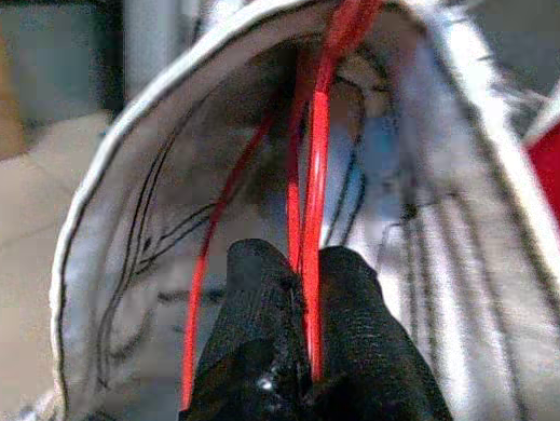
**Question:** I'd like the distance from the camera to the spot at <344, 374>. I need it in m. No need to be exact. Answer in JSON.
**Answer:** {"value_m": 0.06}

**Question:** Looking at this photo, what's the depth of the spot at <394, 211> (m)? No need to be exact. Answer in JSON.
**Answer:** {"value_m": 0.11}

**Question:** Estimate how far from the lens the spot at <241, 299> is. I need it in m. No need to be exact. Answer in JSON.
**Answer:** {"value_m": 0.07}

